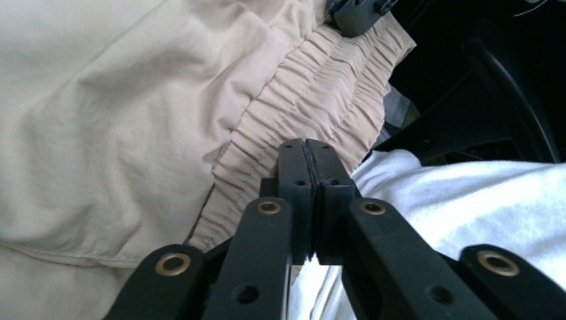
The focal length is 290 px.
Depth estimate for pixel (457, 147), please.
The camera is 40.3 centimetres from pixel (457, 147).
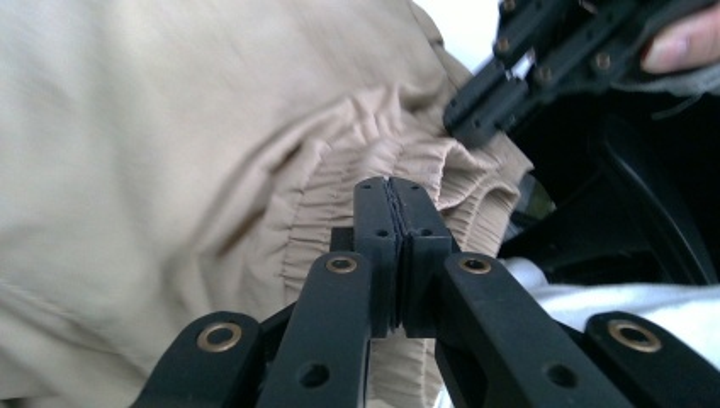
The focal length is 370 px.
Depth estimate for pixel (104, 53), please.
The camera is 15.6 centimetres from pixel (104, 53).
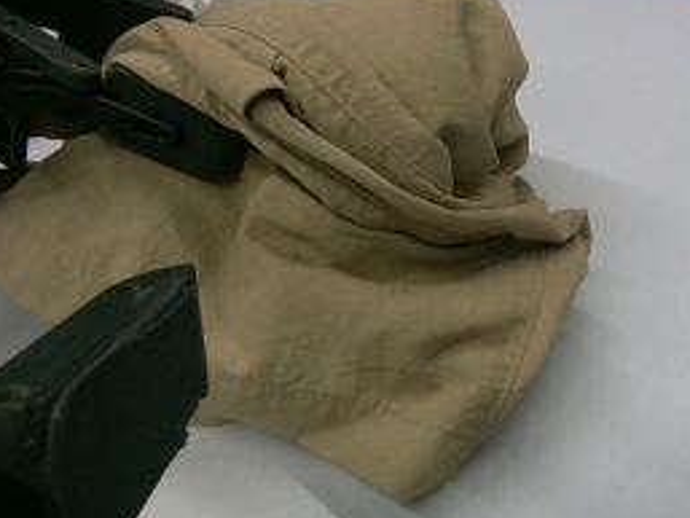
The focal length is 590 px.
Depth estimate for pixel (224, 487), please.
The camera is 18.7 centimetres from pixel (224, 487).
